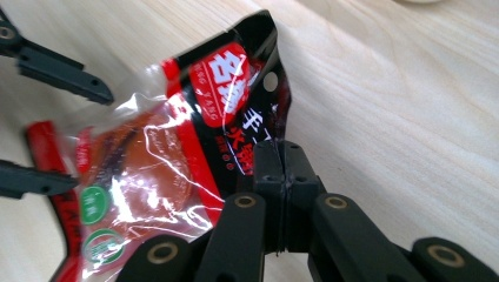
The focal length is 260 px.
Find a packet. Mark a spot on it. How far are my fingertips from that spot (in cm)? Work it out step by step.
Where the fingertips would meet: pixel (269, 160), depth ≈ 11.2 cm
Packet: pixel (157, 149), depth ≈ 12.1 cm
Forward = object depth − fingertip depth = 12.1 − 11.2 = 0.9 cm
Right of the fingertips ≈ -5.2 cm
Down from the fingertips ≈ -0.4 cm
Total distance = √(forward² + right² + down²) = √(0.9² + (-5.2)² + (-0.4)²) = 5.3 cm
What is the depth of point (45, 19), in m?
0.180
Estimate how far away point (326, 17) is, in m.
0.140
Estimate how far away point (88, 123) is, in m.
0.155
